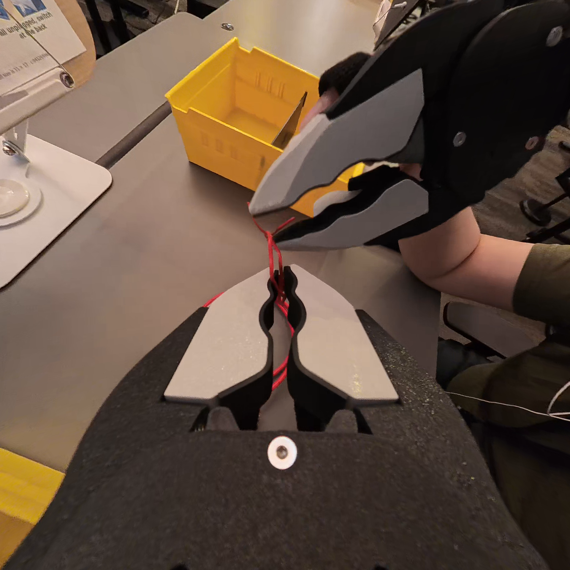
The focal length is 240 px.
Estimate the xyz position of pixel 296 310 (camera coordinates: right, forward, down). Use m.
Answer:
(0.005, 0.098, 0.010)

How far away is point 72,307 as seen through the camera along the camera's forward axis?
0.282m

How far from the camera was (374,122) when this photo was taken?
104mm

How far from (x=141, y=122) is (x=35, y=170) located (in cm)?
18.1

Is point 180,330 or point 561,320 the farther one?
point 561,320

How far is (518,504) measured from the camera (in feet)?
0.946

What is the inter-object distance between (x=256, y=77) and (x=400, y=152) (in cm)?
45.2

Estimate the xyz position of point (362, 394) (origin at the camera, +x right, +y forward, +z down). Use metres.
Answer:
(0.021, 0.065, 0.030)

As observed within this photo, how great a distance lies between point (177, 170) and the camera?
0.395m

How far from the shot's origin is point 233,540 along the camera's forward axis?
0.039 meters

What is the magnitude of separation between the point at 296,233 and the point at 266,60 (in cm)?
45.2

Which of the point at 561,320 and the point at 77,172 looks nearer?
the point at 561,320

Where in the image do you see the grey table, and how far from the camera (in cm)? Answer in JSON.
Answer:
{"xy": [139, 247], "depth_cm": 33.0}

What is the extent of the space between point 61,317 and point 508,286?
571mm

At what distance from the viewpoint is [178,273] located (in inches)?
12.89

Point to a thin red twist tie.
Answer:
(271, 247)

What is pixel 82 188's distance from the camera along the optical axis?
341 millimetres

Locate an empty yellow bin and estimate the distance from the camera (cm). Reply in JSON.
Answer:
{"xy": [247, 123], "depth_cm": 47.4}

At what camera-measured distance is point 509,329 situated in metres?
0.560

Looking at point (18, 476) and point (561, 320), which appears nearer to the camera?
point (18, 476)
